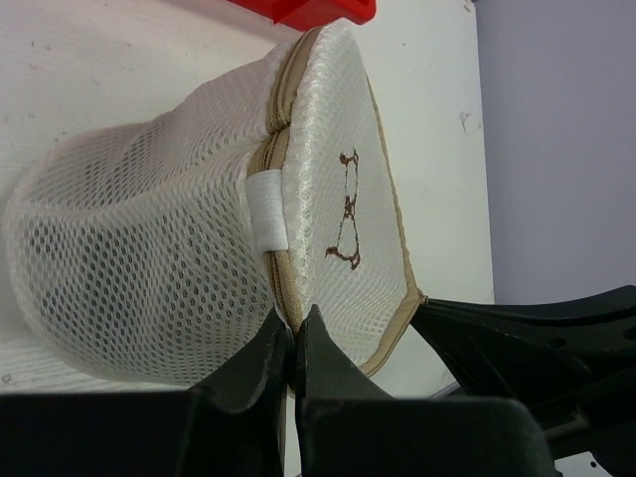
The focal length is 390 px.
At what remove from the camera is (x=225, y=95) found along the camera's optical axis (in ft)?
0.553

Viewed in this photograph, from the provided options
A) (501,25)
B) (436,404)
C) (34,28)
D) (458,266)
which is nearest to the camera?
(436,404)

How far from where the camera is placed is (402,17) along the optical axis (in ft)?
1.834

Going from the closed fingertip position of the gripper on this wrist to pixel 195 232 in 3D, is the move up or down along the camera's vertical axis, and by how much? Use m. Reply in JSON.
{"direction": "up", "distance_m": 0.028}

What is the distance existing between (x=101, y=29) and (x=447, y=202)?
515 millimetres

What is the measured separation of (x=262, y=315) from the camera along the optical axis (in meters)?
0.142

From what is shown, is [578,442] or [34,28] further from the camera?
[34,28]

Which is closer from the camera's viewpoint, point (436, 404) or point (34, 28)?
point (436, 404)

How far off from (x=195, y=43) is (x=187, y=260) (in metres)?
0.243

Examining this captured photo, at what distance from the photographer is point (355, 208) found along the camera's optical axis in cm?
17.6

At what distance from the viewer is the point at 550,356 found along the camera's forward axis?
0.659ft

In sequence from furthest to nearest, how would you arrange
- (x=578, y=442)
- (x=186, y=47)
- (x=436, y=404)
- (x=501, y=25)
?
(x=501, y=25) → (x=186, y=47) → (x=578, y=442) → (x=436, y=404)

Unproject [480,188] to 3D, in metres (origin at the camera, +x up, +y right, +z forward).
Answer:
(0.101, 0.296, 0.731)

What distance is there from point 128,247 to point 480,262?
66.3 cm

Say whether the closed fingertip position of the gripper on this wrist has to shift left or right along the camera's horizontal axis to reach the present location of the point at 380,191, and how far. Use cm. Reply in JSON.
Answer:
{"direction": "right", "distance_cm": 3.8}

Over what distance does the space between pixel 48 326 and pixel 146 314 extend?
0.209ft

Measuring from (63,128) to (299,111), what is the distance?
19.1 centimetres

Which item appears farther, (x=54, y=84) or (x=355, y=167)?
(x=54, y=84)

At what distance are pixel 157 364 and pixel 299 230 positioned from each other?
0.098 m

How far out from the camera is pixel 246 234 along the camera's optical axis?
13.4 centimetres

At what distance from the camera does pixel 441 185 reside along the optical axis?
0.618 m

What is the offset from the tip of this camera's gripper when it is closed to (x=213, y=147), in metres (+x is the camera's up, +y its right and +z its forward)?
(0.061, -0.036, 0.004)

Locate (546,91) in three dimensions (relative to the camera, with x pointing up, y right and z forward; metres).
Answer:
(0.283, 0.418, 0.723)

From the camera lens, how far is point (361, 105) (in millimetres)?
184

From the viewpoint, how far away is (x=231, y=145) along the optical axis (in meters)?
0.146

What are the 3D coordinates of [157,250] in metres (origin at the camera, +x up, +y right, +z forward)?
(-0.004, -0.066, 0.153)

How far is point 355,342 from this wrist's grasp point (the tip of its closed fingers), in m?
0.040
